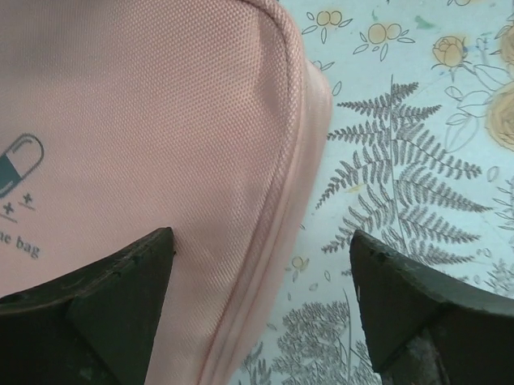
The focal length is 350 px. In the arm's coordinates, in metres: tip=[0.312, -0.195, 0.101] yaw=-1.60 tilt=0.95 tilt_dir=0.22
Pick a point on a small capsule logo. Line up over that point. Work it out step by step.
Small capsule logo: at (20, 158)
Where the gripper would land: (259, 237)
Gap right in the image ≈ -0.124 m
Gap up in the image ≈ 0.036 m
Image right, in the arm's axes = (cos(yaw), sin(yaw)) = (cos(-1.60), sin(-1.60)) = (-0.029, -1.000)
Image up, in the arm's axes = (-sin(yaw), cos(yaw)) = (1.000, -0.029)
Move = gap right · image right + gap up · image up = -0.124 · (-0.029, -1.000) + 0.036 · (1.000, -0.029) = (0.040, 0.123) m
Goal = tip + move = (0.312, -0.195) + (0.040, 0.123) = (0.352, -0.072) m
Length of the move = √(0.040² + 0.123²) = 0.129 m
Lined up to begin with (within 0.02 m)? 0.129 ≥ 0.02, so no
